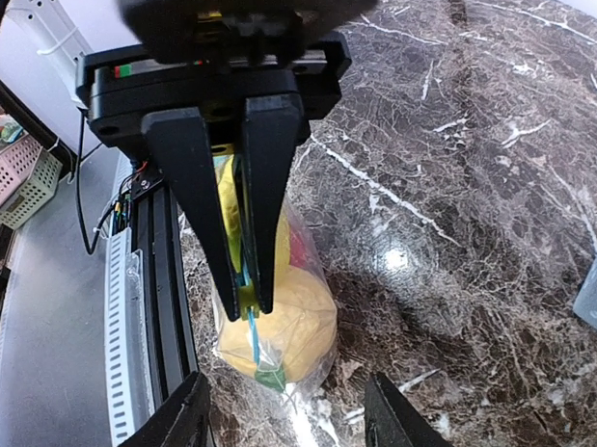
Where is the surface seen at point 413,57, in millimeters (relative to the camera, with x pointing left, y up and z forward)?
(-156, 222, 388)

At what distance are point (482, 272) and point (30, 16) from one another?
515 mm

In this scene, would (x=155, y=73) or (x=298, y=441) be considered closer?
(x=155, y=73)

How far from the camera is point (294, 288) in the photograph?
17.6 cm

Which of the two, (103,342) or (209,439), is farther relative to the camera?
(103,342)

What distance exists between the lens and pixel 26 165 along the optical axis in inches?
21.50

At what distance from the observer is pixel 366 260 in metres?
0.264

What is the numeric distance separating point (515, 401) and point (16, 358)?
0.646 meters

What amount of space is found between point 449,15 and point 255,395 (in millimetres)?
572

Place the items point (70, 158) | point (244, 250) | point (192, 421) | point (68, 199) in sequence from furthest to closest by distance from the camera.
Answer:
point (70, 158) → point (68, 199) → point (244, 250) → point (192, 421)

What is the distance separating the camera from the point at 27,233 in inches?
23.12

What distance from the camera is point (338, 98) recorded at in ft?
0.432

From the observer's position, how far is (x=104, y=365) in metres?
0.301

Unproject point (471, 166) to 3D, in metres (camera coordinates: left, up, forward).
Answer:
(-0.158, 0.052, 0.271)

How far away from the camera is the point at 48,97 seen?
529 mm

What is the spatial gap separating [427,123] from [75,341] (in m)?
0.493

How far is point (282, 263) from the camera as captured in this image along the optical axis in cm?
18.0

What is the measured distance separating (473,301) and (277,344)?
0.478ft

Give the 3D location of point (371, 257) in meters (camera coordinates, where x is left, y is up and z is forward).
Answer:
(-0.060, -0.028, 0.263)

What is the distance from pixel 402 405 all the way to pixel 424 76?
38.6 centimetres

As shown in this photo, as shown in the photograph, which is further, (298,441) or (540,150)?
(540,150)

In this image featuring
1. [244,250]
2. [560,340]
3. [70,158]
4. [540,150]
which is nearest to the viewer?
[244,250]

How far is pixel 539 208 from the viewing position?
224mm
